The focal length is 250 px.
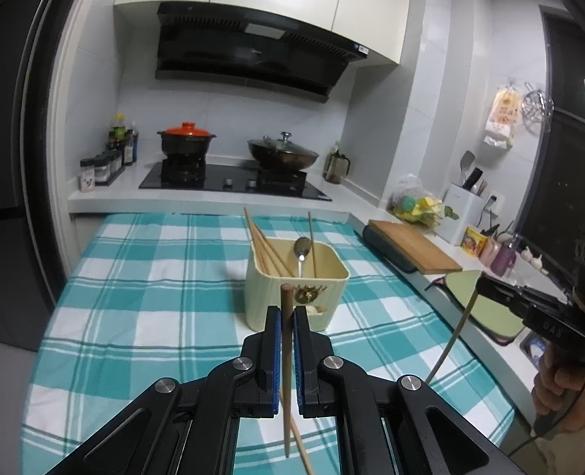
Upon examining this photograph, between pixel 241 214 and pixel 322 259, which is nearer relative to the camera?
pixel 322 259

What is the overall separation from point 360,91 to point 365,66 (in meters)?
0.168

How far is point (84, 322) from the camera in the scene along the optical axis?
0.300 meters

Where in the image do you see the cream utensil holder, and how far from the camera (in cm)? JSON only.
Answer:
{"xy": [265, 295], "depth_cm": 37.3}

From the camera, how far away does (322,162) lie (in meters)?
1.446

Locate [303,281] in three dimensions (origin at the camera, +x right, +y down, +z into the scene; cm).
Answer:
(1.6, 6.7, 37.4)

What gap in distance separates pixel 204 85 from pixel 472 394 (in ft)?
4.911

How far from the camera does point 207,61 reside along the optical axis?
0.859 meters

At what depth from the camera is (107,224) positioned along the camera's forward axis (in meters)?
0.585

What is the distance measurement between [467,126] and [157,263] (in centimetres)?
128.1

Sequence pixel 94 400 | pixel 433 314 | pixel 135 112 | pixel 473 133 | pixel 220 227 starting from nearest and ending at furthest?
pixel 94 400
pixel 433 314
pixel 220 227
pixel 473 133
pixel 135 112

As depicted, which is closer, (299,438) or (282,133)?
(299,438)

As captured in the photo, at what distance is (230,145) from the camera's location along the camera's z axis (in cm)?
122.7

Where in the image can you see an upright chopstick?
(286, 387)

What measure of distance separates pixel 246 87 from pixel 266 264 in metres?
1.066

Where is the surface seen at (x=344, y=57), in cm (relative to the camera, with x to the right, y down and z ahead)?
(24.8, -84.5, 93.5)

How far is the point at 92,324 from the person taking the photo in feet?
1.002

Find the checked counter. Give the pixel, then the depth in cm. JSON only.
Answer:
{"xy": [143, 305], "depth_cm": 38.7}

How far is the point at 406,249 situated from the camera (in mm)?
690

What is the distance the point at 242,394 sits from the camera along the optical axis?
2.48 inches
